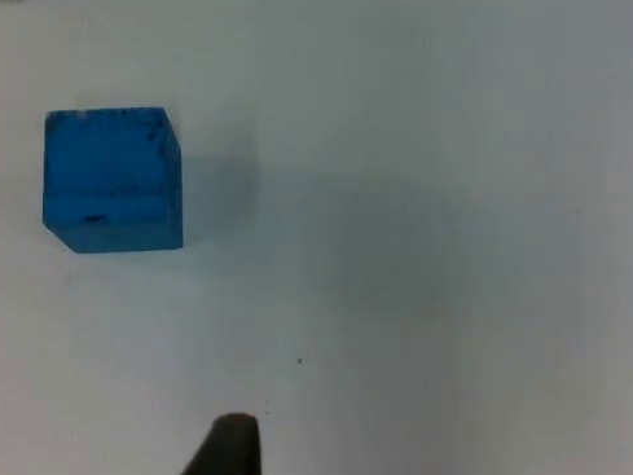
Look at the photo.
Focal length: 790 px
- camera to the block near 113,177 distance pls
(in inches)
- The depth is 12.7in.
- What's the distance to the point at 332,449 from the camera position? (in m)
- Roughly 0.341m from the viewpoint.
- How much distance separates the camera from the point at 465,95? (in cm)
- Its depth is about 39.1cm.
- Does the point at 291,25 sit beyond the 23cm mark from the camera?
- Yes.
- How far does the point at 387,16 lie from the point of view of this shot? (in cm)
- Estimated at 40.2cm.
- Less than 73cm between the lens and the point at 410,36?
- Yes.
